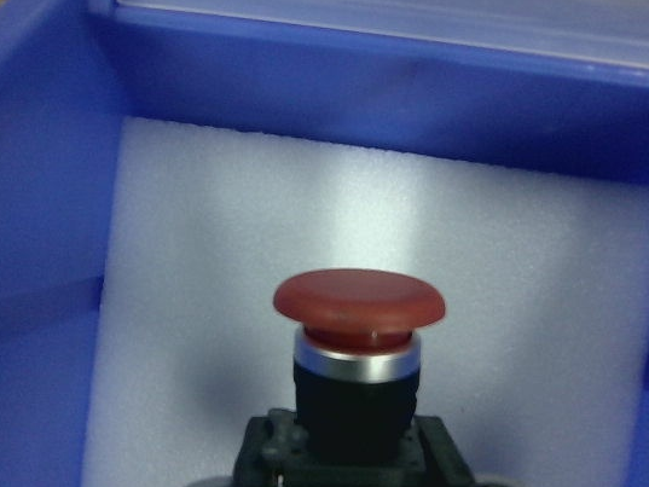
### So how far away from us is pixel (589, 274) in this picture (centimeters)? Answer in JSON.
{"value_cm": 17.9}

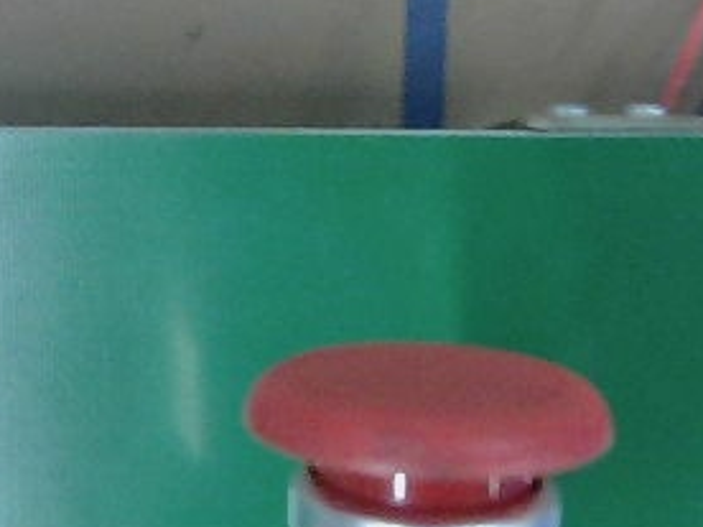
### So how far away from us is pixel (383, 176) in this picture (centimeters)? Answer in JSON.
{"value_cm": 21.8}

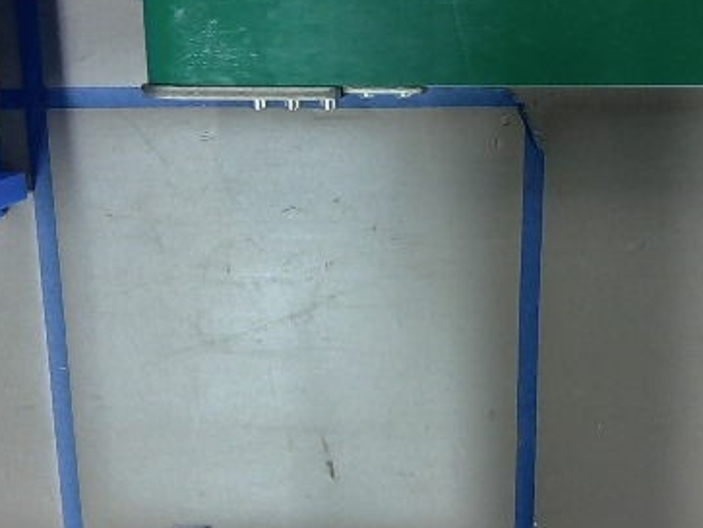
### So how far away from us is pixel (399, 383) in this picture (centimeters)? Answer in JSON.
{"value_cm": 46.3}

